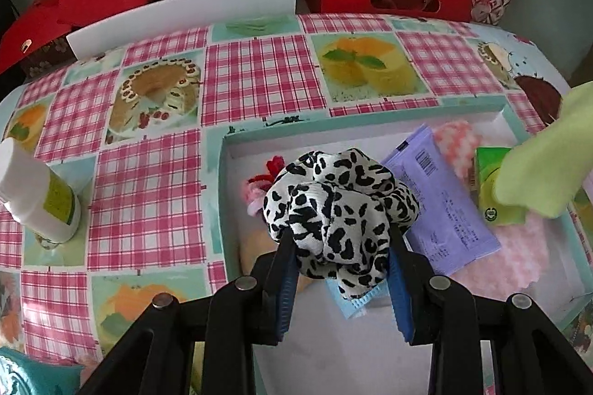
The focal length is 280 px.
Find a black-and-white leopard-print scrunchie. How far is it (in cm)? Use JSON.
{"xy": [339, 203], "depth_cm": 10.4}
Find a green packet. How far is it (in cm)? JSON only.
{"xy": [488, 160], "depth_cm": 20.1}
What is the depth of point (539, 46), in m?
0.971
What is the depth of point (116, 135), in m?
0.222
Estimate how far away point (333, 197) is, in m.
0.105
